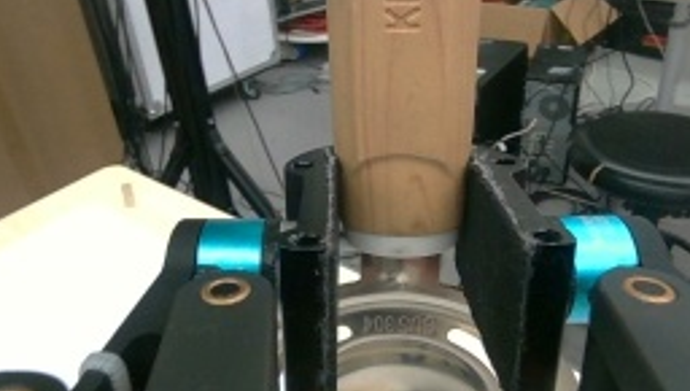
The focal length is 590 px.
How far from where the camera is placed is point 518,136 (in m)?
1.70

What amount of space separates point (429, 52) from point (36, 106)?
2.04m

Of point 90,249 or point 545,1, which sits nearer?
point 90,249

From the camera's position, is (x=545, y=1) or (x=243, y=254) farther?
(x=545, y=1)

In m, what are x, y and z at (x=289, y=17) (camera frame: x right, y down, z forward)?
(-0.280, -0.905, 2.945)

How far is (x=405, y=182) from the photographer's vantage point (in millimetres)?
102

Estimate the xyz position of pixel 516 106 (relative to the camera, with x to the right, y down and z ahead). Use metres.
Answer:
(0.523, -0.273, 1.788)

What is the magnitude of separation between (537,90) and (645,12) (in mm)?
1168

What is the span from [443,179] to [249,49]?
2.57 metres

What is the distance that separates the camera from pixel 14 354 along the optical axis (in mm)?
505

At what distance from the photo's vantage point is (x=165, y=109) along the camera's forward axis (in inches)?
85.23

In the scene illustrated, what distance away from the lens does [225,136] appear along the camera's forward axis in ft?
7.66

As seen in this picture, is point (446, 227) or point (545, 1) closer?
point (446, 227)

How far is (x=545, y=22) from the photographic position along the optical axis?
2.28 m

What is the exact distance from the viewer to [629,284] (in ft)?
0.23

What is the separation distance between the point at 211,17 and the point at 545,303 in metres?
2.36

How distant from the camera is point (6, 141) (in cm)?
181.0
